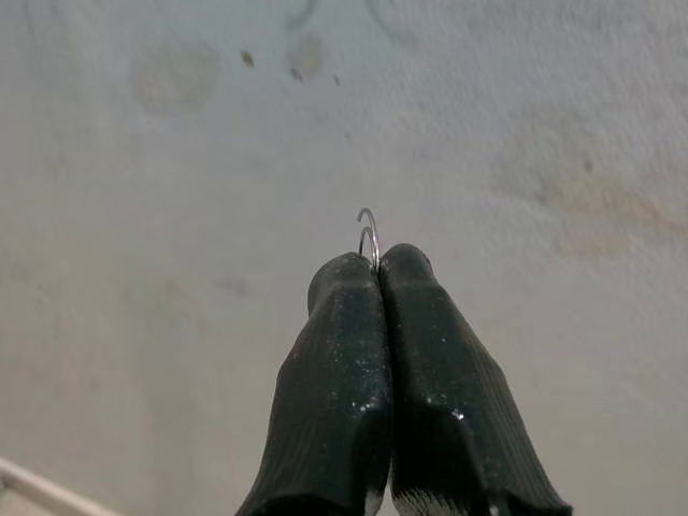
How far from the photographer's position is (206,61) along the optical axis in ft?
1.021

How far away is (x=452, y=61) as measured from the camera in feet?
0.846

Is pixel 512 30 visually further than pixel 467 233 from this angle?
No

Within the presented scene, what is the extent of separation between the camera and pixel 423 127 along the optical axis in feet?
0.917

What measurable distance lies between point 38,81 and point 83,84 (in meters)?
0.050

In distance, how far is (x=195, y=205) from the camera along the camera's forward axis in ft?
1.226

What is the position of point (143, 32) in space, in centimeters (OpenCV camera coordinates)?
(-14.4, -16.0, 31.8)

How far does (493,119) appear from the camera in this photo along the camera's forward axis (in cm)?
26.3

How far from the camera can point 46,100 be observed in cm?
38.0

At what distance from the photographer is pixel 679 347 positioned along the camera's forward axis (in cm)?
27.9

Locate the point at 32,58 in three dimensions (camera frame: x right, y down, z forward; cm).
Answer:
(-25.7, -16.1, 36.4)

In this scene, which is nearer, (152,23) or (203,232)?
(152,23)

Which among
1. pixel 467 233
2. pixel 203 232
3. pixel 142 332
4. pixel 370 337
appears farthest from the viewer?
pixel 142 332

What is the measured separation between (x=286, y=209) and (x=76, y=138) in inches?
8.18

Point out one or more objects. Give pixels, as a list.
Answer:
- key ring (368,229)

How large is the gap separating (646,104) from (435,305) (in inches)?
9.30

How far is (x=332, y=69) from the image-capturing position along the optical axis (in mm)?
283

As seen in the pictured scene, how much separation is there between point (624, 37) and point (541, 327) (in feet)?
0.604
